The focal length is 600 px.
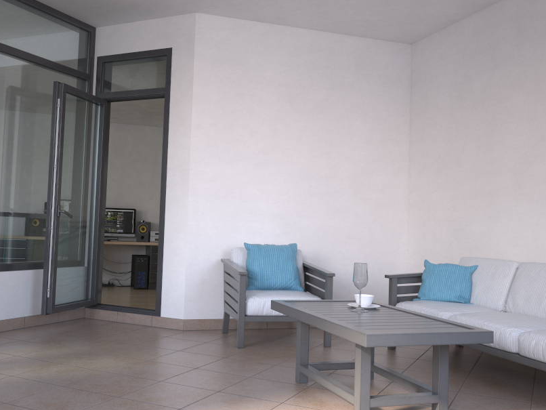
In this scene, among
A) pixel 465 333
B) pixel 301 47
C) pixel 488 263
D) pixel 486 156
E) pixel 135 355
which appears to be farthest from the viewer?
pixel 301 47

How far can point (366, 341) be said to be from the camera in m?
2.77

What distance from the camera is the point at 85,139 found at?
18.4 feet

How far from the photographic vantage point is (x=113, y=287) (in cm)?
970

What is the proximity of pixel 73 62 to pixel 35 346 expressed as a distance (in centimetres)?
277

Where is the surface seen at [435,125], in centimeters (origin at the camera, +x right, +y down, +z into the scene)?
(156, -77, 582)

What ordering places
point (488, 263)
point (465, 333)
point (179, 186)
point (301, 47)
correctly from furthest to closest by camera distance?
1. point (301, 47)
2. point (179, 186)
3. point (488, 263)
4. point (465, 333)

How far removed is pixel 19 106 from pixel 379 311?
355cm

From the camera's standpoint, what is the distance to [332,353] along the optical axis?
465cm

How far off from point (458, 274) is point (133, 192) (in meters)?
6.48

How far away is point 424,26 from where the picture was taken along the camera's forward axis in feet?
18.7

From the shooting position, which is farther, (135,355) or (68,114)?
(68,114)

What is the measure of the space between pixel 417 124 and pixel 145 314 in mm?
3266

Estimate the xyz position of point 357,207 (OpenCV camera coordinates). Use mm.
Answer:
(837, 20, 6008)

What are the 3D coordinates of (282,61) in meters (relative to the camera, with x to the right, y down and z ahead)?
(0.09, -1.38, 5.77)

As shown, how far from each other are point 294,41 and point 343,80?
0.64 meters

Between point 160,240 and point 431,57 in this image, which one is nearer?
point 160,240

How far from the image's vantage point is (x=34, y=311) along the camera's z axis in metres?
5.28

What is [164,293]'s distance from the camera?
5.47m

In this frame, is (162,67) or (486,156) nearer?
(486,156)

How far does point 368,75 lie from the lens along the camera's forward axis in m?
6.09

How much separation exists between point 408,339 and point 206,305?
290cm

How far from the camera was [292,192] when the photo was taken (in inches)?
227
